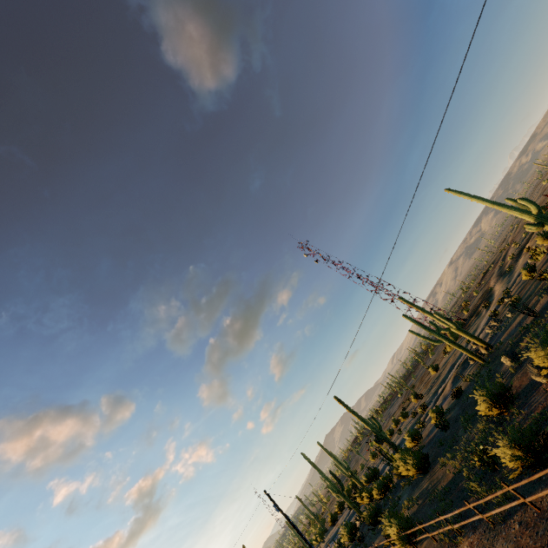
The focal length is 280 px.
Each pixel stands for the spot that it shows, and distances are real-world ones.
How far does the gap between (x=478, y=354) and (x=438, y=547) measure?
71.4 ft

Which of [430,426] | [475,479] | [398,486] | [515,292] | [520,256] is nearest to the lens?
[475,479]

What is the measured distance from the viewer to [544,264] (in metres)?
30.7

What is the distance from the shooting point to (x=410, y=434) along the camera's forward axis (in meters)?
29.3

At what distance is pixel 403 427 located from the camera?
5281cm

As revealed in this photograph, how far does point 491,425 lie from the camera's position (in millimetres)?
15993

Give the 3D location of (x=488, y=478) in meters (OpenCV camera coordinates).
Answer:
(9.91, 9.42, 12.71)

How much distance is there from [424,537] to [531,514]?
7652mm

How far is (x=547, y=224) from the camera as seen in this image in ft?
66.5

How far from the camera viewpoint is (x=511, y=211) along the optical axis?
70.2 feet

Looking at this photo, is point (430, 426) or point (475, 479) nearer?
point (475, 479)

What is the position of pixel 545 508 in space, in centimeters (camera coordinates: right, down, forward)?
(828, 712, 839)

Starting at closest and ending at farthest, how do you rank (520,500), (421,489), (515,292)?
(520,500)
(421,489)
(515,292)

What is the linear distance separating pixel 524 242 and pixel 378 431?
229 feet

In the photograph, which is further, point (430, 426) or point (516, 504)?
point (430, 426)

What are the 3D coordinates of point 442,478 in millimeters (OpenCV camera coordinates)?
(11149, 13469, 18195)

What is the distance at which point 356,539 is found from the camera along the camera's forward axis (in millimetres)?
27007

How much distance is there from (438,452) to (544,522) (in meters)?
16.5

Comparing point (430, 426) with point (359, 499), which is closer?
point (430, 426)

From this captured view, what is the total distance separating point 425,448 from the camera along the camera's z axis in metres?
26.2

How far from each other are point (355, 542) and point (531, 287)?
3216 centimetres

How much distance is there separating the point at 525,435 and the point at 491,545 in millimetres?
3926

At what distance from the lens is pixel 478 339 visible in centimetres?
2864
